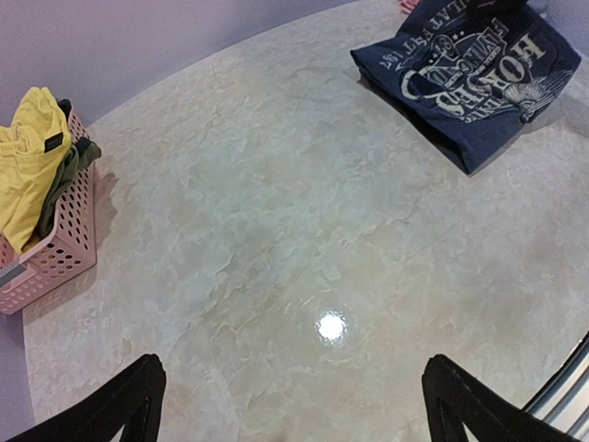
| the dark green cloth @ (x=67, y=176) depth (from camera) (centimeters) | 28.9 |
| deeper object, pixel (x=513, y=279) vs pixel (x=389, y=81) | pixel (x=389, y=81) |
| pixel (x=459, y=226) distance from viewpoint (centimeters) | 27.4 |
| true distance pixel (x=425, y=344) to pixel (x=371, y=381) (centimeters) | 5.3 |
| estimated depth of pixel (x=425, y=344) (centimeters) | 22.5 |
| pixel (x=371, y=381) distance from viewpoint (centimeters) | 21.9 |
| distance camera to pixel (x=364, y=377) (centimeters) | 22.2 |
| pixel (x=409, y=160) range from camera (centimeters) | 32.5 |
